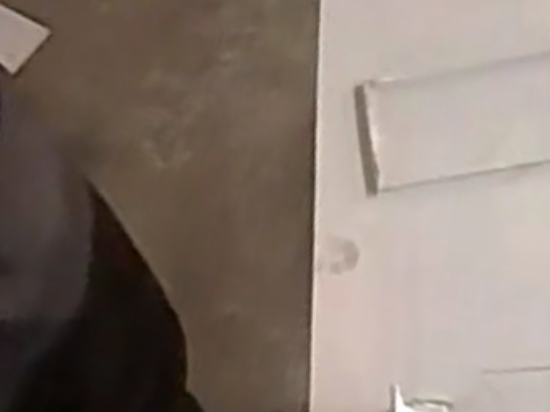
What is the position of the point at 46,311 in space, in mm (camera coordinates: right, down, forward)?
(-115, 54, 605)

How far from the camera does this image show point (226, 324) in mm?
1286

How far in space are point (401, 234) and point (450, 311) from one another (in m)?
0.043

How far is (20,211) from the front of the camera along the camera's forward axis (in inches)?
21.80

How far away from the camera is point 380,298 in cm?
49.0

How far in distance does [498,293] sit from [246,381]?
807 millimetres

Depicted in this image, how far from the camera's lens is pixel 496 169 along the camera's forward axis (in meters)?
0.495

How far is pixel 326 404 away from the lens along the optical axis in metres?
0.481

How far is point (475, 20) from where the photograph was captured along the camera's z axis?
53.6 centimetres

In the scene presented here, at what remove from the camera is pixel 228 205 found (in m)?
1.362

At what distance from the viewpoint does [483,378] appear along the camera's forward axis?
46.6 centimetres

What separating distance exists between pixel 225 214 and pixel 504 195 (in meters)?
0.881

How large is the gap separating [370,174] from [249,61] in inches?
37.93

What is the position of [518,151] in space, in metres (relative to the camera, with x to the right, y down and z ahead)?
(0.113, -0.025, 0.497)

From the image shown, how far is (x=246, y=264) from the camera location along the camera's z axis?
1.318 meters

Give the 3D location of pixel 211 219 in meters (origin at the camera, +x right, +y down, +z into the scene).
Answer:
(-0.072, 0.015, 1.359)
